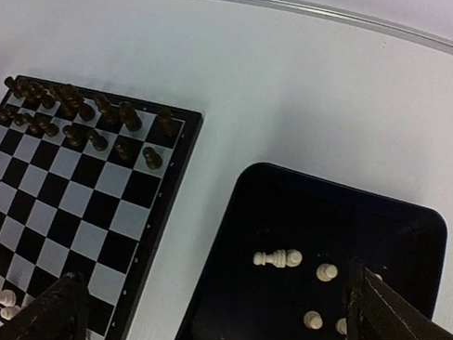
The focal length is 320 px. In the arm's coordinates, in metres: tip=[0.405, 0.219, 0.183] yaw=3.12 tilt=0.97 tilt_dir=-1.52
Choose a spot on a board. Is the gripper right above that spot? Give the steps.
Board: at (44, 208)
Going straight down, the gripper lands at: (236, 293)
Offset right in the picture ≈ -0.196 m
Offset up in the picture ≈ 0.075 m
Picture right, in the arm's axes = (cos(yaw), sin(yaw)) = (cos(3.12), sin(3.12)) = (-1.000, 0.022)
Picture up, in the arm's axes = (-sin(yaw), cos(yaw)) = (-0.022, -1.000)
Move = offset right * picture right + offset up * picture up = -0.196 * (-1.000, 0.022) + 0.075 * (-0.022, -1.000) = (0.194, -0.079) m
Target = tip + move = (0.405, 0.219) + (0.194, -0.079) = (0.599, 0.140) m
Length of the move = sqrt(0.194^2 + (-0.079)^2) = 0.209 m
Lined up (within 0.02 m)? 0.209 >= 0.02, so no
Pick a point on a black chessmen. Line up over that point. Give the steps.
Black chessmen: at (128, 115)
Going straight down, the gripper lands at: (236, 293)
Offset right in the picture ≈ -0.098 m
Offset up in the picture ≈ 0.162 m
Picture right, in the arm's axes = (cos(yaw), sin(yaw)) = (cos(3.12), sin(3.12)) = (-1.000, 0.022)
Picture up, in the arm's axes = (-sin(yaw), cos(yaw)) = (-0.022, -1.000)
Move = offset right * picture right + offset up * picture up = -0.098 * (-1.000, 0.022) + 0.162 * (-0.022, -1.000) = (0.094, -0.164) m
Target = tip + move = (0.405, 0.219) + (0.094, -0.164) = (0.499, 0.055) m
Length of the move = sqrt(0.094^2 + (-0.164)^2) = 0.189 m
Already lined up (within 0.02 m)? 0.189 >= 0.02, so no
